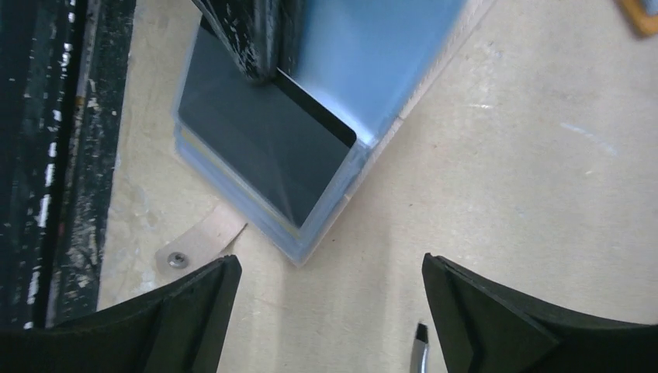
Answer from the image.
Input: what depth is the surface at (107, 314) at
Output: The camera is 7.9 centimeters from the surface at (107, 314).
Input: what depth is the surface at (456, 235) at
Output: The camera is 19.3 centimeters from the surface at (456, 235).
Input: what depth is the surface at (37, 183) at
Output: The camera is 19.5 centimeters from the surface at (37, 183).
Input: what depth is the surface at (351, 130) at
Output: The camera is 12.5 centimeters from the surface at (351, 130).
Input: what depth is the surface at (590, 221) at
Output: The camera is 19.1 centimeters from the surface at (590, 221).
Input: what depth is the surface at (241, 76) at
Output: The camera is 13.7 centimeters from the surface at (241, 76).
